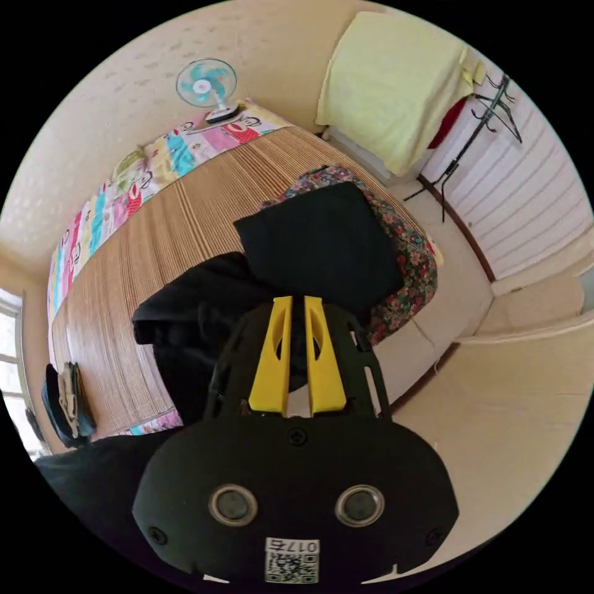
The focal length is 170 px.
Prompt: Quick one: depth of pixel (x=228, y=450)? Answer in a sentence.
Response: Pixel (x=228, y=450) appears at a camera distance of 40 millimetres.

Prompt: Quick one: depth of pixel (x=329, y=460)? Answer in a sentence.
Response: Pixel (x=329, y=460) appears at a camera distance of 38 millimetres.

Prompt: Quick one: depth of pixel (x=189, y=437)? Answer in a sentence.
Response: Pixel (x=189, y=437) appears at a camera distance of 41 millimetres.

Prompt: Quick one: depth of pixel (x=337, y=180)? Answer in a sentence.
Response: Pixel (x=337, y=180) appears at a camera distance of 372 millimetres.

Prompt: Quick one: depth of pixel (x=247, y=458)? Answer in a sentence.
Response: Pixel (x=247, y=458) appears at a camera distance of 38 millimetres.

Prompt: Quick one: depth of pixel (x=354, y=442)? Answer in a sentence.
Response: Pixel (x=354, y=442) appears at a camera distance of 42 millimetres.

